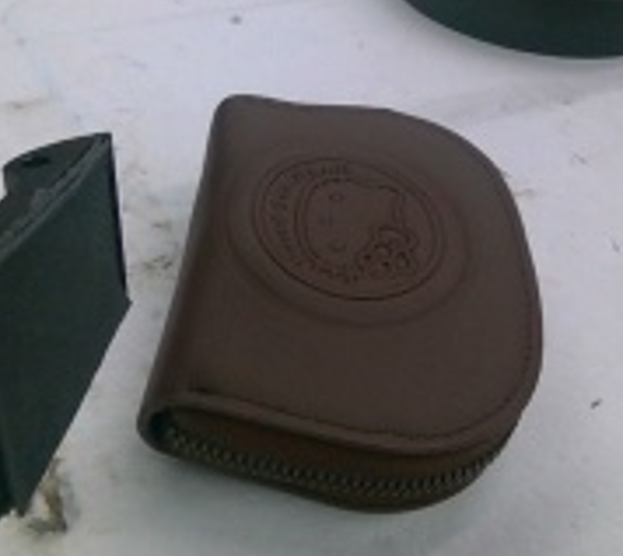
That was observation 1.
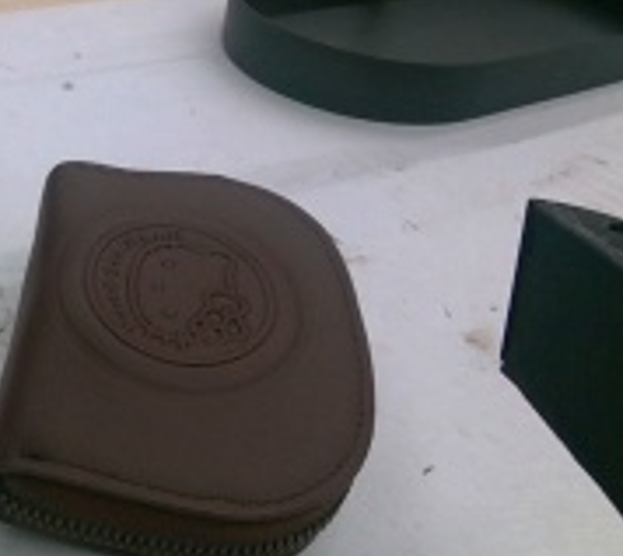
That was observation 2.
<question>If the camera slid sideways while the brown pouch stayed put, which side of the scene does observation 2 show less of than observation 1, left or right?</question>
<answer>left</answer>
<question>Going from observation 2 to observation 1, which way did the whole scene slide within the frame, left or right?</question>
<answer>right</answer>
